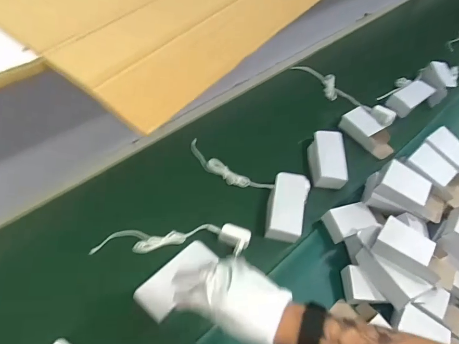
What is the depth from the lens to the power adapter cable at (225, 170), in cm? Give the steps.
Edges: (191, 141), (272, 189)
Actual span across the view ≈ 21.4 cm
Span in pixels = √((272 − 191)² + (189 − 141)²) = 94 px
Focal length ≈ 350 px
Depth = focal length × actual span ÷ span in pixels = 350 × 21.4 ÷ 94 = 79.7 cm
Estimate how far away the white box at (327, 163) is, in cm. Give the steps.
Edges: (323, 130), (330, 188)
Actual span across the view ≈ 14.0 cm
Span in pixels = √((330 − 323)² + (188 − 130)²) = 58 px
Depth = focal length × actual span ÷ span in pixels = 350 × 14.0 ÷ 58 = 84.5 cm
